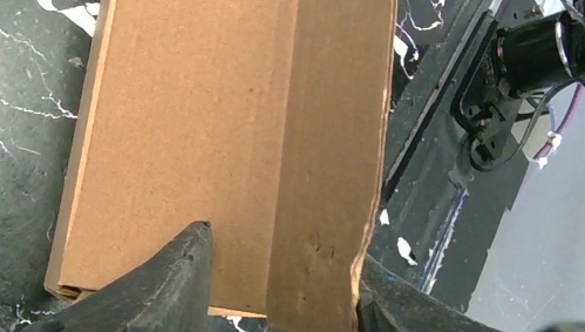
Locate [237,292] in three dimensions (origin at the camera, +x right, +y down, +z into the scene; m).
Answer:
(-0.016, 0.037, 0.147)

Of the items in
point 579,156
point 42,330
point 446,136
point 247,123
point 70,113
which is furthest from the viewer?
point 579,156

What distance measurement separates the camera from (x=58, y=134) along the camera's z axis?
0.232m

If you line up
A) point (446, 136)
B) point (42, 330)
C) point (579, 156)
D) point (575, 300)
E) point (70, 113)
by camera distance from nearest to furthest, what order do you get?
point (42, 330) < point (70, 113) < point (446, 136) < point (575, 300) < point (579, 156)

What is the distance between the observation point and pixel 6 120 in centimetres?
22.0

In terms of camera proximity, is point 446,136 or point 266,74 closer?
point 266,74

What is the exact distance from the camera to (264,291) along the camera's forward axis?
0.475 ft

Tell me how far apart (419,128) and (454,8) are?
128 mm

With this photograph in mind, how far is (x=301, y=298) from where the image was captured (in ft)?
0.412

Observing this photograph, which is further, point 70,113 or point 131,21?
point 70,113

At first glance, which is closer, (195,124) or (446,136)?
(195,124)

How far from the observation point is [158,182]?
0.161 metres

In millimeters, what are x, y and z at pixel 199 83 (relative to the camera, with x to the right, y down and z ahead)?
(-31, -27, 168)

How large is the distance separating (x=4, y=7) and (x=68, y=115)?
0.055 m

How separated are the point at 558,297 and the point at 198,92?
0.474 meters

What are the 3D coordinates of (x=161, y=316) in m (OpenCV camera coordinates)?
(-0.023, 0.026, 0.086)

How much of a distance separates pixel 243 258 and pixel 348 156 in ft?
0.166

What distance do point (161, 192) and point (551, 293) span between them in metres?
0.463

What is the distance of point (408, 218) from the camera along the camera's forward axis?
38.4 cm

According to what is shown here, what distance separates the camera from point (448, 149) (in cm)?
42.6

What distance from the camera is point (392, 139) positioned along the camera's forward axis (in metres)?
0.386

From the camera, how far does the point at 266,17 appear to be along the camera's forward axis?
168mm

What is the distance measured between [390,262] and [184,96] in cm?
24.4
